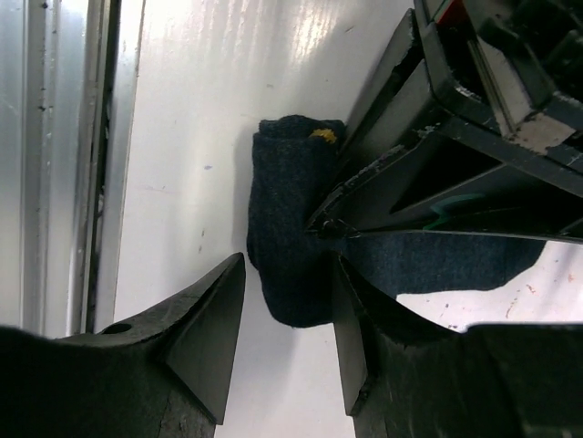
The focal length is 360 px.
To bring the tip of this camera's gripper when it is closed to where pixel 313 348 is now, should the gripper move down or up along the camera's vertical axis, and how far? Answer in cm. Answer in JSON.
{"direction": "down", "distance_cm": 5.1}

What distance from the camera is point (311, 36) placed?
14.1 centimetres

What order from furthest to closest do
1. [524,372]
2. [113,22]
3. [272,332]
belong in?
[272,332] → [113,22] → [524,372]

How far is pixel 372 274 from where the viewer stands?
17.2 centimetres

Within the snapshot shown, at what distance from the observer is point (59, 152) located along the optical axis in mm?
135

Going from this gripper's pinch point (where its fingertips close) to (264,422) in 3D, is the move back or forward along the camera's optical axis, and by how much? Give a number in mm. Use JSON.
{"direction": "forward", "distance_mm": 51}

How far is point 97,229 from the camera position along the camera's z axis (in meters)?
0.149

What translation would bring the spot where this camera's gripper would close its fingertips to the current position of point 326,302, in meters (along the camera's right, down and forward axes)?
(0.018, 0.021, 0.017)

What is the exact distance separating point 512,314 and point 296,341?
13.2 centimetres

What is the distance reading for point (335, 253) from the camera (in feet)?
0.493

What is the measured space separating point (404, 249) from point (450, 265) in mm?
28

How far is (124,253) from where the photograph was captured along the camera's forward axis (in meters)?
0.153

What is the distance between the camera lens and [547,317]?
0.721 feet

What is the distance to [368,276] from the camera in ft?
0.564

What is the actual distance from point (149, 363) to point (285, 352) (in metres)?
0.139

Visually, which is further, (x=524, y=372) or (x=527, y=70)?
(x=527, y=70)

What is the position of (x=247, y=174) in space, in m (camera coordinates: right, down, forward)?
(-0.022, -0.018, 0.153)

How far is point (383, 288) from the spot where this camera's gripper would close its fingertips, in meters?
0.056

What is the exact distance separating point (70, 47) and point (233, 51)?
0.057 m

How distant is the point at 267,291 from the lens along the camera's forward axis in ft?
0.531

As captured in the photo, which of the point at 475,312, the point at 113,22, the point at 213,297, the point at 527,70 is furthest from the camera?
the point at 475,312

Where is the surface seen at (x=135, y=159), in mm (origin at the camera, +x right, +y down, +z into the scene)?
(-65, -23, 142)

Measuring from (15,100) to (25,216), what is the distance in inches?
1.72

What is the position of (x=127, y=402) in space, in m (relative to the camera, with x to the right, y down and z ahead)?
(-0.028, 0.030, 0.057)

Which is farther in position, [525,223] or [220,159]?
[220,159]

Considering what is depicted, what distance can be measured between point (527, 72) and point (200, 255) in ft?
0.448

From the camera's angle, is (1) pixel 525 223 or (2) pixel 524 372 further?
(1) pixel 525 223
